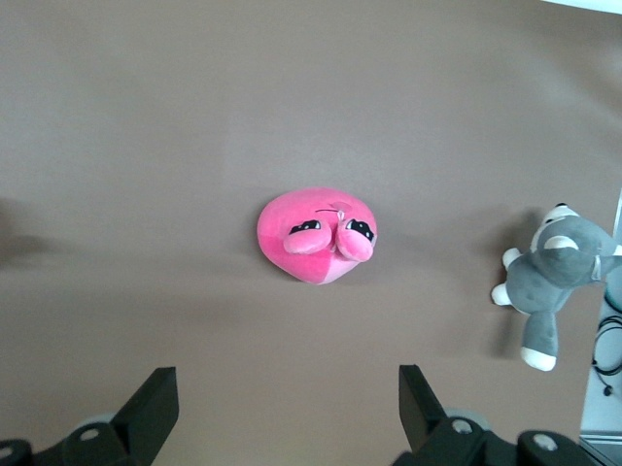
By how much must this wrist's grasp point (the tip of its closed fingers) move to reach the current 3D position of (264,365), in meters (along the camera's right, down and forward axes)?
(-0.077, 0.178, 0.516)

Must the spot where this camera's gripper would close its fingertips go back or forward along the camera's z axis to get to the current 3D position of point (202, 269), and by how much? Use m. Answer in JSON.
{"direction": "forward", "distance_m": 0.488}

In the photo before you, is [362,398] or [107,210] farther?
[362,398]

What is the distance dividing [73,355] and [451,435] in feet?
2.354

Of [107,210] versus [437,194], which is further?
[437,194]

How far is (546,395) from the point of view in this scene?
29.58 inches

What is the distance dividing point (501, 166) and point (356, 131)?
28.5cm

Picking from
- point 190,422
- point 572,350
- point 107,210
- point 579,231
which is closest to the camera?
point 579,231

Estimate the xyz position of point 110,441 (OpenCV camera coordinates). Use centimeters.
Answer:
(-5.5, 5.6, 10.0)

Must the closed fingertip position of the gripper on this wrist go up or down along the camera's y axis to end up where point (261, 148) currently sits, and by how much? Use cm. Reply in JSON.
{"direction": "up", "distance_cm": 20.8}

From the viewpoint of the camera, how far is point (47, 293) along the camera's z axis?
62.4 centimetres

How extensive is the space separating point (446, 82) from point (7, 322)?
86.2 centimetres

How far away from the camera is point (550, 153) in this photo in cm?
70.7

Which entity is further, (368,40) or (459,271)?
(459,271)

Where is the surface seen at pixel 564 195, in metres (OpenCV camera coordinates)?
(0.483, -0.075, 0.718)

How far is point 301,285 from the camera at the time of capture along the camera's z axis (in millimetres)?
675

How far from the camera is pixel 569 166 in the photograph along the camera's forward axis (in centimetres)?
71.4

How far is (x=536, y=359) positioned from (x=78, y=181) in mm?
814

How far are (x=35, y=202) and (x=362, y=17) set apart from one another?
63.0 cm

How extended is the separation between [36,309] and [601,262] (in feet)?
2.970

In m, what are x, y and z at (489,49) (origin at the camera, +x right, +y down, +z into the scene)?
(0.319, -0.335, 0.676)

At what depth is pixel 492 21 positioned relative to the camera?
67.2cm

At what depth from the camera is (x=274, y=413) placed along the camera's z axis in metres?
0.690

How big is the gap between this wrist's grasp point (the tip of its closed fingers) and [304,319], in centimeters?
52.6

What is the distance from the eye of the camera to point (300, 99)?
646 millimetres

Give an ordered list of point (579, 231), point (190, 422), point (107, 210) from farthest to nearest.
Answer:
point (190, 422)
point (107, 210)
point (579, 231)

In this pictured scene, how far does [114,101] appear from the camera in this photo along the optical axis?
611 millimetres
